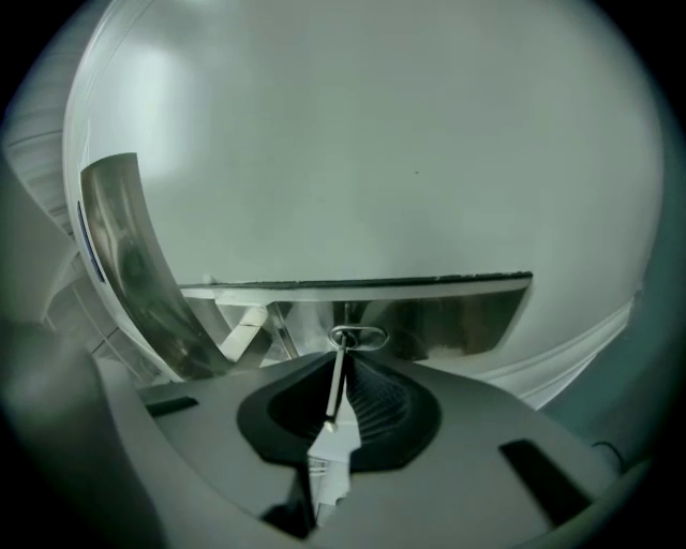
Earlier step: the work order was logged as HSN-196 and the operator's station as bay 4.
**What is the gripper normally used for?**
It is used to grasp and hold objects.

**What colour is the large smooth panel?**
The panel is a pale greyish white with a slight green tint.

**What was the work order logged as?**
The work order was logged as HSN-196.

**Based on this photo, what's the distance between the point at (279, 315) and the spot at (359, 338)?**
61 mm

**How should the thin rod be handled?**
Grip it firmly but gently and avoid forcing it sideways, so that it doesn't bend.

